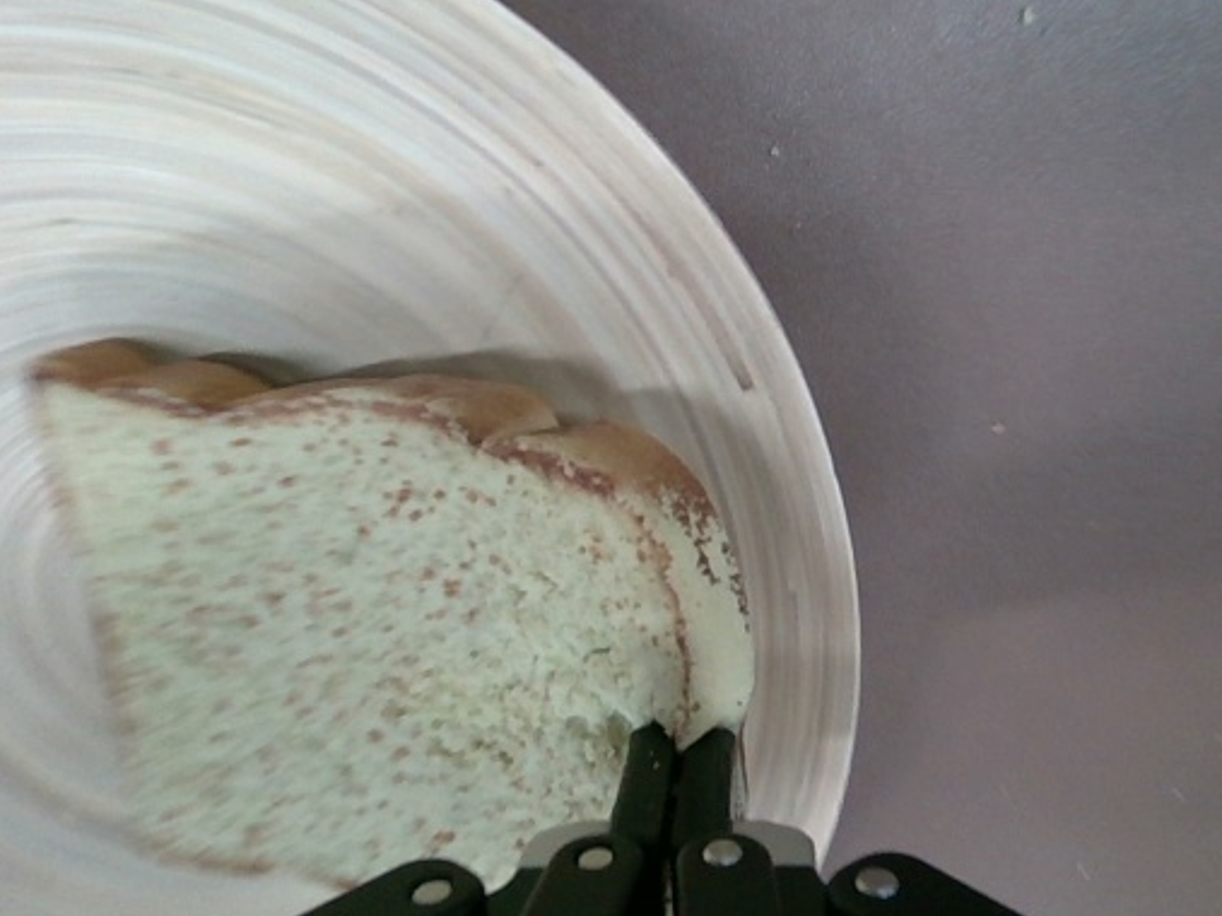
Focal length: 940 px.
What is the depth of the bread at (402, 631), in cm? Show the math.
Actual span ~ 12.2 cm
Endpoints: (92, 598), (751, 669)
Apparent span = sqrt((751 - 92)**2 + (669 - 598)**2) = 663 px
Distance from the camera = focal length * actual span / apparent span = 940 * 12.2 / 663 = 17.3 cm
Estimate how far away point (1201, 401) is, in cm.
21.6
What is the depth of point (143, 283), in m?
0.189
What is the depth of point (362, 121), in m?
0.165
